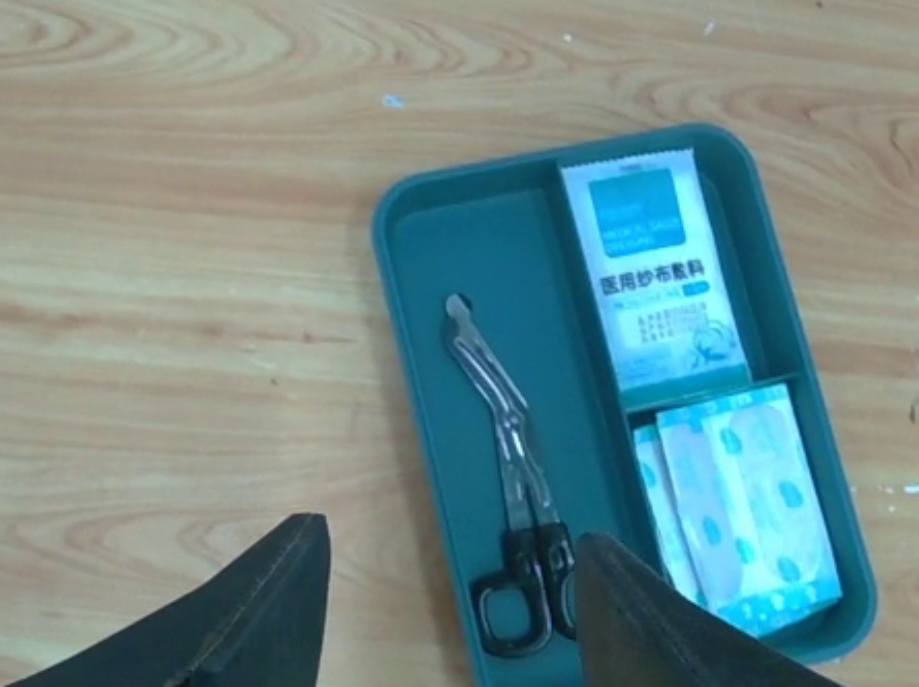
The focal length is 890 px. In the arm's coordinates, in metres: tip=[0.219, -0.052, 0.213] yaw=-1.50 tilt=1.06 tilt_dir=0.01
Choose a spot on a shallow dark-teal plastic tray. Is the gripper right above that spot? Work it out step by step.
Shallow dark-teal plastic tray: at (476, 230)
Where the gripper would land: (404, 574)
Offset right in the image ≈ 0.026 m
Offset up in the image ≈ 0.142 m
Image right, in the arm's axes = (cos(yaw), sin(yaw)) = (cos(-1.50), sin(-1.50)) = (0.071, -0.997)
Image up, in the arm's axes = (-sin(yaw), cos(yaw)) = (0.997, 0.071)
Move = offset right × image right + offset up × image up = 0.026 × (0.071, -0.997) + 0.142 × (0.997, 0.071) = (0.143, -0.016) m
Goal = tip + move = (0.219, -0.052) + (0.143, -0.016) = (0.362, -0.068) m
Distance to move = √(0.143² + (-0.016)²) = 0.144 m
Lined up (within 0.02 m)? 0.144 ≥ 0.02, so no
